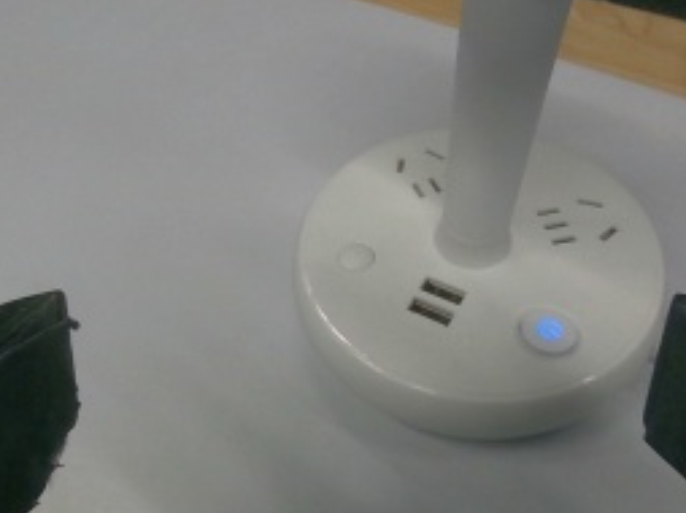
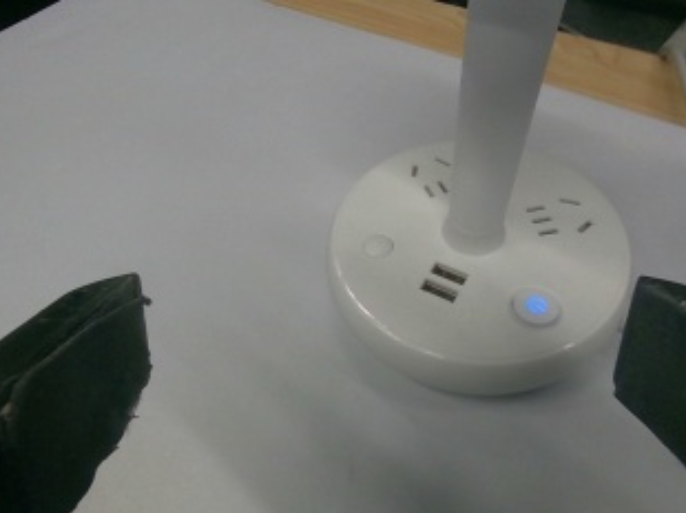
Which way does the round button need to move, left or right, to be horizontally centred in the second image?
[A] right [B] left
B
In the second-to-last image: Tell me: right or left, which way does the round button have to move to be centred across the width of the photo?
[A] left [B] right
A
